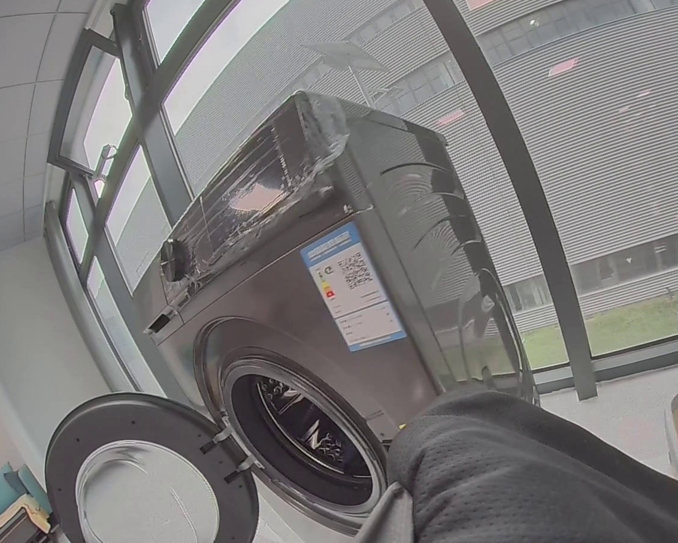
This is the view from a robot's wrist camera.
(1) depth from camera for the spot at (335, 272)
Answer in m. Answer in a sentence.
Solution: The distance from the camera to the spot at (335, 272) is 0.284 meters.
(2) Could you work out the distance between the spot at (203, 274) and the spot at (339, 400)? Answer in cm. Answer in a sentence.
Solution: The estimated distance from the spot at (339, 400) to the spot at (203, 274) is 23.3 centimeters.
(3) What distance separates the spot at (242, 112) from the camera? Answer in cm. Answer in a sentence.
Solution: The spot at (242, 112) lies at roughly 137.3 centimeters from the camera.
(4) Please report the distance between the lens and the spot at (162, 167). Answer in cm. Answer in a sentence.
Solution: Looking through the camera, the spot at (162, 167) is about 162.8 centimeters away.
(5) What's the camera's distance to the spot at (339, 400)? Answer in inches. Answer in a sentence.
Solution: The spot at (339, 400) appears at a camera distance of 14.0 inches.
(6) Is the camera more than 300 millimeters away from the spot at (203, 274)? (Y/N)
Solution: Y
